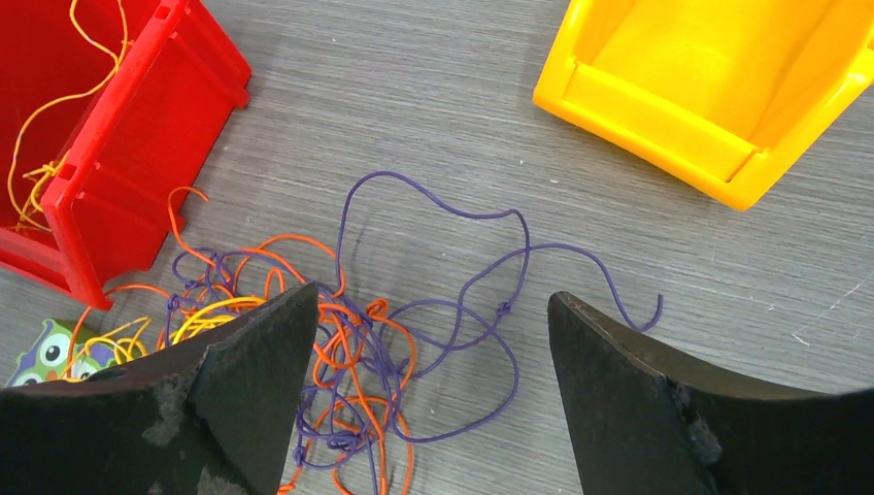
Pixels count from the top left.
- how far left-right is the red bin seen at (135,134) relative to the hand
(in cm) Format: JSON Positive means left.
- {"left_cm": 14.8}
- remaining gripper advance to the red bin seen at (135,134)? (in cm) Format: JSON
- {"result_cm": 10.0}
